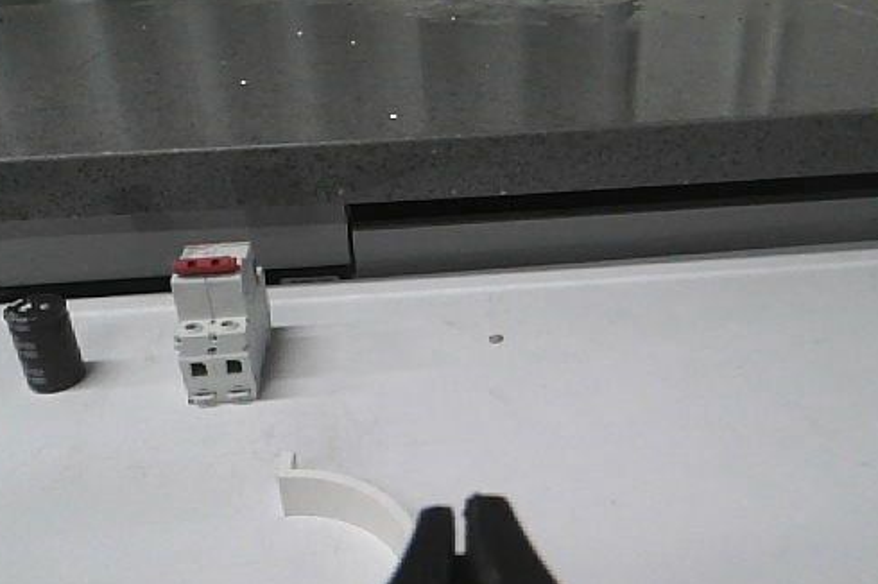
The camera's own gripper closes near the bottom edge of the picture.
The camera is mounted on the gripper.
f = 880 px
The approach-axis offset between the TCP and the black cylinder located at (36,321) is 333mm.
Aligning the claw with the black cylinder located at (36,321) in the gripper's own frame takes 222mm left and 87mm down.
